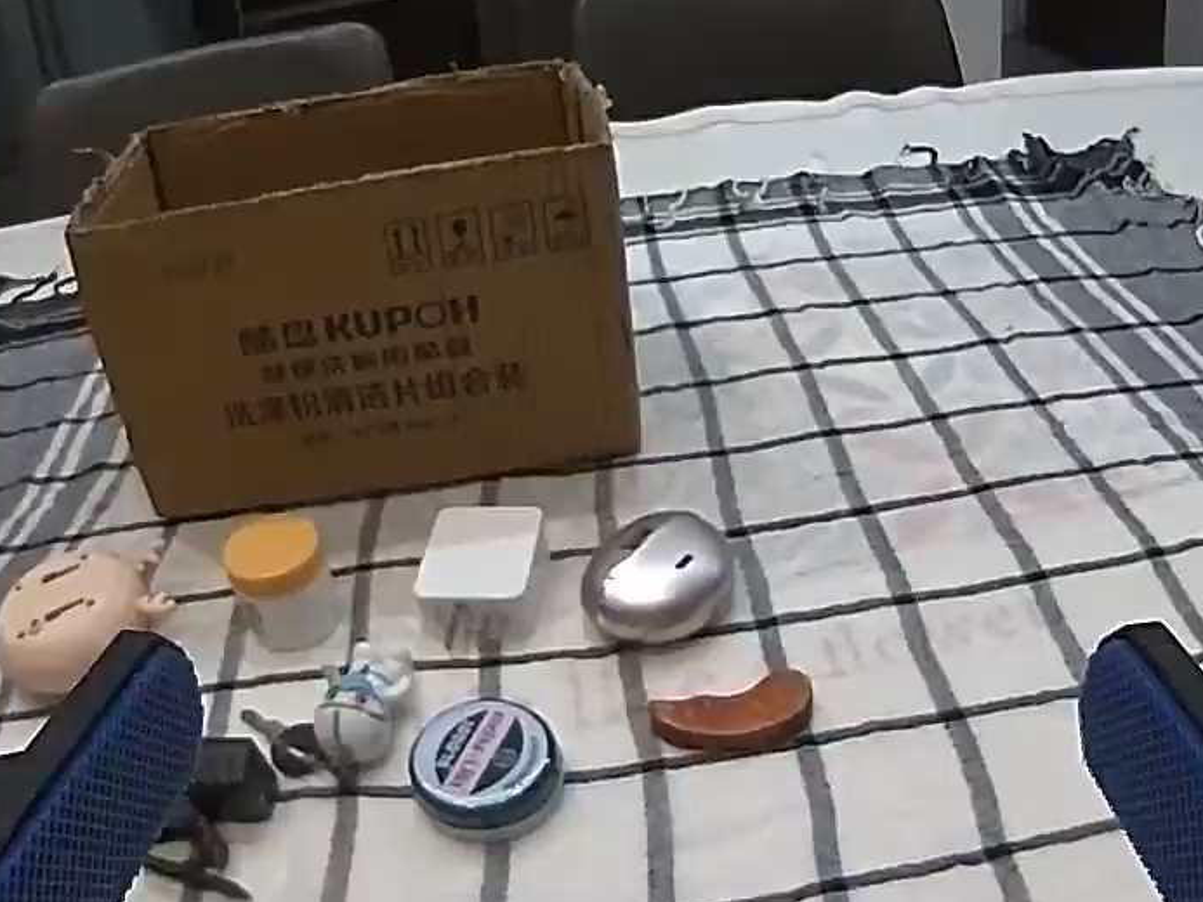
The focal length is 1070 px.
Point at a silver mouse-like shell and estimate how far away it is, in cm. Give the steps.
Position in the image: (657, 575)
Edges: (585, 610), (729, 550)
Apparent size = √((729 - 585)² + (610 - 550)²) = 156 px
True size ≈ 5.8 cm
Depth = focal length × true size / apparent size = 1070 × 5.8 / 156 = 39.8 cm
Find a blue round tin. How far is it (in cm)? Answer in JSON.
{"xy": [483, 767], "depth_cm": 31.5}
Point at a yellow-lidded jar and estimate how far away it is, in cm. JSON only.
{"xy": [276, 578], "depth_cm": 37.4}
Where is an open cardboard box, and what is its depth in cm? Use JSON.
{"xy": [370, 306], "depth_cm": 42.2}
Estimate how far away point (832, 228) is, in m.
0.687
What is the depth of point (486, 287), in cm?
42.7
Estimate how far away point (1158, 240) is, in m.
0.631
